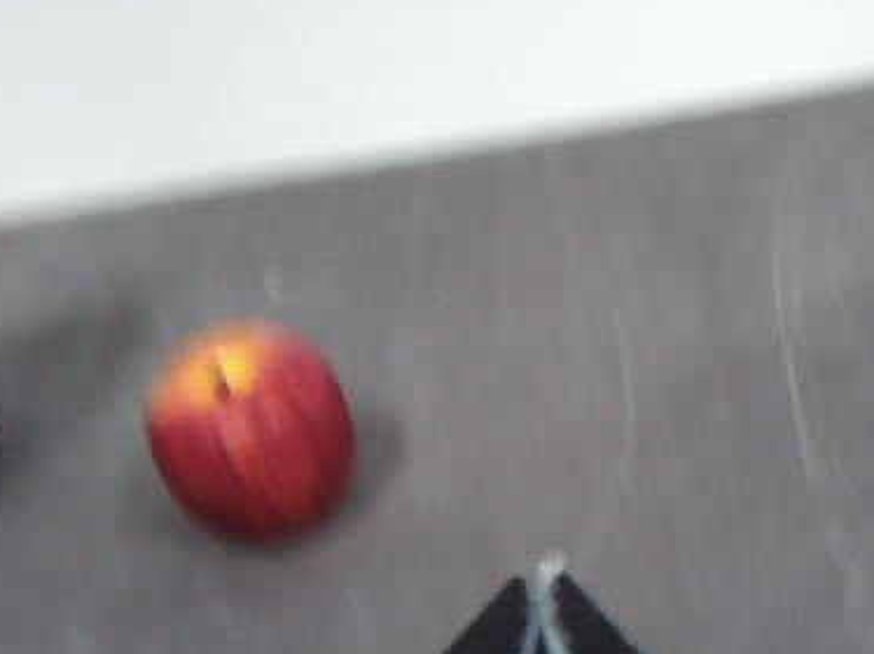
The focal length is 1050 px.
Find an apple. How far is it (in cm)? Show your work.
Pixel: (248, 412)
Endpoints: (162, 475), (340, 386)
Size in the image = √((340 − 162)² + (475 − 386)²) = 199 px
Real size ≈ 7.0 cm
Depth = focal length × real size / size in the image = 1050 × 7.0 / 199 = 36.9 cm
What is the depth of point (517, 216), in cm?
65.0
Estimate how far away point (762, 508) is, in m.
0.38
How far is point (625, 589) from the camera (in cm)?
35.8
